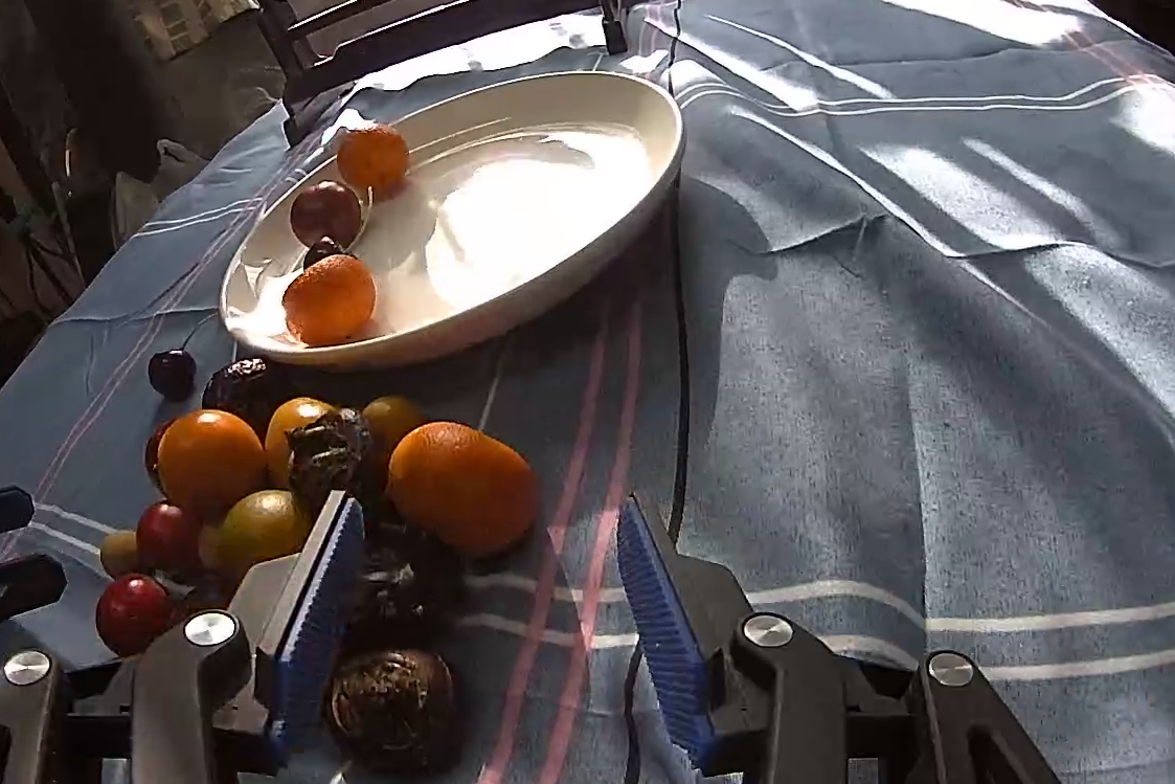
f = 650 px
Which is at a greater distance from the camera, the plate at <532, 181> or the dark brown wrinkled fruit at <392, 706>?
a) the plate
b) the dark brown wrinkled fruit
a
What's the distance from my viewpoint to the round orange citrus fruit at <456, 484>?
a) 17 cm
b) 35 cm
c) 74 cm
a
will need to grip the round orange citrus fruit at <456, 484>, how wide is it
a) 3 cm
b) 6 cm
a
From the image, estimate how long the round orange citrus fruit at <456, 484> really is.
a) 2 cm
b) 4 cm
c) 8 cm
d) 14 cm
b
